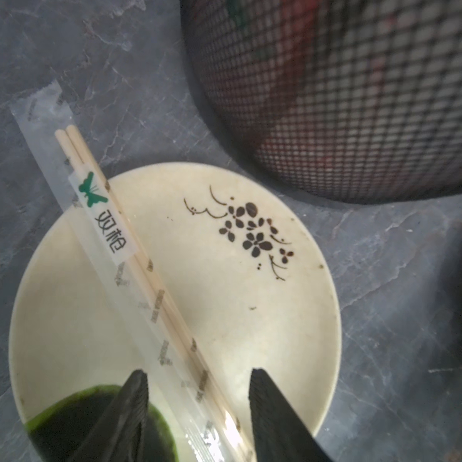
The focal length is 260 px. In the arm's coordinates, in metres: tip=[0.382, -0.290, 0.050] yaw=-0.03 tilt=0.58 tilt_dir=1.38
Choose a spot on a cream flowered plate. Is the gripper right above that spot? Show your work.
Cream flowered plate: pixel (230, 304)
Spot straight below the gripper: (193, 359)
Offset right in the picture ~ 0.021 m
Offset up in the picture ~ 0.020 m
Picture right, in the arm's axes = (cos(yaw), sin(yaw)) = (cos(-0.03), sin(-0.03)) = (1.000, -0.030)
Picture up, in the arm's axes = (-sin(yaw), cos(yaw)) = (0.030, 1.000)
Move = offset right * picture right + offset up * picture up = 0.021 * (1.000, -0.030) + 0.020 * (0.030, 1.000) = (0.022, 0.019) m
Goal = tip + move = (0.382, -0.290) + (0.022, 0.019) = (0.404, -0.271) m
Length of the move = sqrt(0.022**2 + 0.019**2) = 0.029 m
Lined up (within 0.02 m)? 0.029 >= 0.02, so no
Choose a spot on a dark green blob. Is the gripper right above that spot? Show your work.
Dark green blob: pixel (71, 415)
Spot straight below the gripper: (193, 359)
Offset right in the picture ~ -0.054 m
Offset up in the picture ~ -0.025 m
Picture right, in the arm's axes = (cos(yaw), sin(yaw)) = (cos(-0.03), sin(-0.03)) = (1.000, -0.030)
Picture up, in the arm's axes = (-sin(yaw), cos(yaw)) = (0.030, 1.000)
Move = offset right * picture right + offset up * picture up = -0.054 * (1.000, -0.030) + (-0.025) * (0.030, 1.000) = (-0.055, -0.023) m
Goal = tip + move = (0.382, -0.290) + (-0.055, -0.023) = (0.327, -0.313) m
Length of the move = sqrt((-0.055)**2 + (-0.023)**2) = 0.060 m
Lined up (within 0.02 m)? 0.060 >= 0.02, so no
